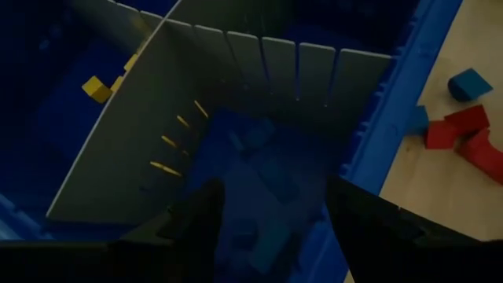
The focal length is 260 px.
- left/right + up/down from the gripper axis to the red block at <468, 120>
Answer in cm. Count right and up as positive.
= (+25.9, -2.5)
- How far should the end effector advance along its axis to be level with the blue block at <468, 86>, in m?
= 0.236
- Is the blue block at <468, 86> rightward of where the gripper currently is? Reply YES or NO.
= YES
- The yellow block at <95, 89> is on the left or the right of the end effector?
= left
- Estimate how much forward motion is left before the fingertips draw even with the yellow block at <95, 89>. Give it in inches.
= 13.5
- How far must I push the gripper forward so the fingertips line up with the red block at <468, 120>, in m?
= 0.210
